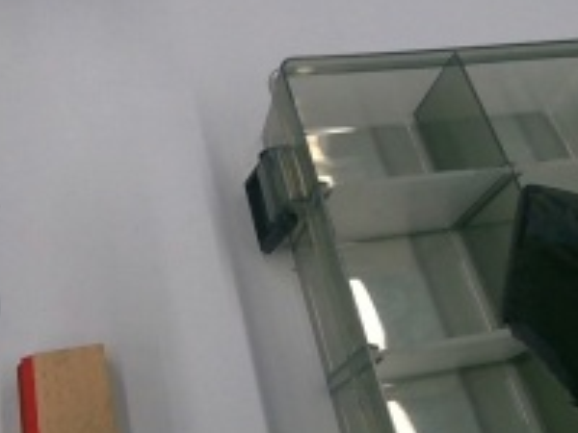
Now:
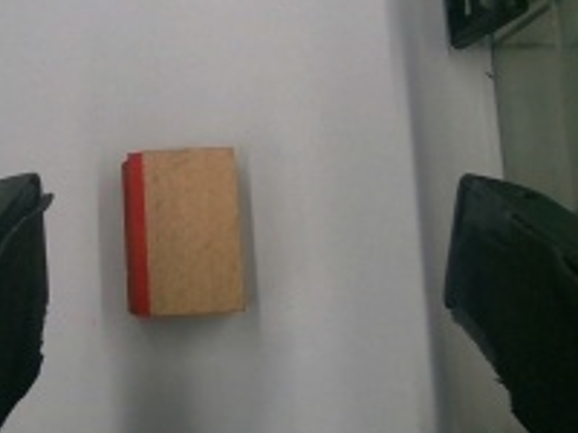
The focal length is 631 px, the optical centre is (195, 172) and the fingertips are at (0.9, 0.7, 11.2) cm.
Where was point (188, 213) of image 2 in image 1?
[71, 399]
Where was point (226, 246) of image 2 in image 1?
[103, 422]
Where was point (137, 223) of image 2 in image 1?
[30, 412]
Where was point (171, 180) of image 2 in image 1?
[56, 374]
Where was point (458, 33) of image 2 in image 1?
[263, 242]
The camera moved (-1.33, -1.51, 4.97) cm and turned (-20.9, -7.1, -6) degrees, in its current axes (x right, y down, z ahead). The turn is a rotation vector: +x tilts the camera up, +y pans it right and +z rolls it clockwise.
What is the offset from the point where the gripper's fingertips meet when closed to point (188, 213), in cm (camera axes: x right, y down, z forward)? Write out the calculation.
Match in image 1: (71, 399)
Lens distortion: small
Corrected for the turn = (71, 399) rotated by (20.9, 7.1, 6) degrees = (146, 149)
Disparity in y = 149 - 213 = -64 px
Pixels from centre = 149 - 172 = -23 px
Depth = (focal length * move down - pixels from centre * move ahead) / disparity = (631 * (-1.51) - (-23) * 4.97) / (-64) = (-952.81 - (-114.31)) / (-64) = -838.5 / (-64) = 13.1 cm
Right of the camera = (x - centre x) * depth / focal length = (188 - 195) * 13.1 / 631 = -0.1 cm
Down from the camera = (y - centre y) * depth / focal length = (213 - 172) * 13.1 / 631 = 0.9 cm
Offset = (right, down, depth) - fingertips = (-0.1, 0.9, 13.1) - (0.9, 0.7, 11.2) = (-1.0, 0.2, 1.9) cm
If I closed now, would that point be between the fingertips? no
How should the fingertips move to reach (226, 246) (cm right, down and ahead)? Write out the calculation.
Match in image 1: (103, 422)
Lens distortion: small
Corrected for the turn = (103, 422) rotated by (20.9, 7.1, 6) degrees = (174, 173)
Disparity in y = 173 - 246 = -73 px
Pixels from centre = 173 - 172 = 1 px
Depth = (focal length * move down - pixels from centre * move ahead) / disparity = (631 * (-1.51) - 1 * 4.97) / (-73) = (-952.81 - 4.97) / (-73) = -957.78 / (-73) = 13.1 cm
Right of the camera = (x - centre x) * depth / focal length = (226 - 195) * 13.1 / 631 = 0.6 cm
Down from the camera = (y - centre y) * depth / focal length = (246 - 172) * 13.1 / 631 = 1.5 cm
Offset = (right, down, depth) - fingertips = (0.6, 1.5, 13.1) - (0.9, 0.7, 11.2) = (-0.3, 0.8, 1.9) cm
If I closed now, would that point be between the fingertips? no
